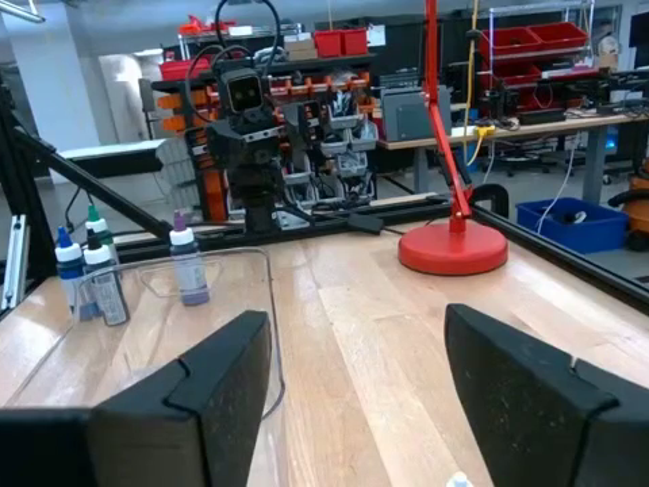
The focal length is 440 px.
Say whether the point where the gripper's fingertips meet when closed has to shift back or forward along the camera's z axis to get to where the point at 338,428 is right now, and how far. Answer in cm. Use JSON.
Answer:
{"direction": "forward", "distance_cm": 21.5}

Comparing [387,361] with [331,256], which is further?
[331,256]

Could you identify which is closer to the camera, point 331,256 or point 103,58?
point 331,256

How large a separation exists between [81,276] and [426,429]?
0.434 meters

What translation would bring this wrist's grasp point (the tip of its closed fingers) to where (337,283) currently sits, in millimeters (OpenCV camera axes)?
(8, 33, 463)

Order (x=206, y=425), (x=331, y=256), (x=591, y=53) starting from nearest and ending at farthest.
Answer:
(x=206, y=425), (x=331, y=256), (x=591, y=53)

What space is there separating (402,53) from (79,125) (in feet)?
11.317

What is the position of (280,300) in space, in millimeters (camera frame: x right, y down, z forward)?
(-55, 71, 538)

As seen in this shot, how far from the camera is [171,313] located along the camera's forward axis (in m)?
0.538

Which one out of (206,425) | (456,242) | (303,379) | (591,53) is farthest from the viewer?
(591,53)

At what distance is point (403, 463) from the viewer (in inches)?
11.29

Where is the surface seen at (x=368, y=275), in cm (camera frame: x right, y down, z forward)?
(5.8, 4.3, 58.6)

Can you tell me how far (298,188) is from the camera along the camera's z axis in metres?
2.442

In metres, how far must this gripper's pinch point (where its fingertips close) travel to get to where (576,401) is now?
0.055

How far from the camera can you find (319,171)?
8.115 feet

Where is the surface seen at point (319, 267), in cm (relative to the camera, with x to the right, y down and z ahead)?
(-0.7, 3.4, 63.0)

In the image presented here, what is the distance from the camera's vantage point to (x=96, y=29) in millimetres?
4297

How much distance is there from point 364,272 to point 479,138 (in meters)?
1.912

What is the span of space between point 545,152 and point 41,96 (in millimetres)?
5234

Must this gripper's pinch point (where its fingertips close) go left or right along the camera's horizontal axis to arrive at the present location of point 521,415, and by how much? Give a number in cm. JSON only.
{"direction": "right", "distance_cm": 2.5}

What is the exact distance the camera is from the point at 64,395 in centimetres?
39.5

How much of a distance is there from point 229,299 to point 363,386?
0.250 metres

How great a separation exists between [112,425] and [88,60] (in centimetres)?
527.2

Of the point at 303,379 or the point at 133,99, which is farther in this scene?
the point at 133,99

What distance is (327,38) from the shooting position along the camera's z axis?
222.0 cm

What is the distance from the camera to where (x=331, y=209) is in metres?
0.878

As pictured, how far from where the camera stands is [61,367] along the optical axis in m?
0.444
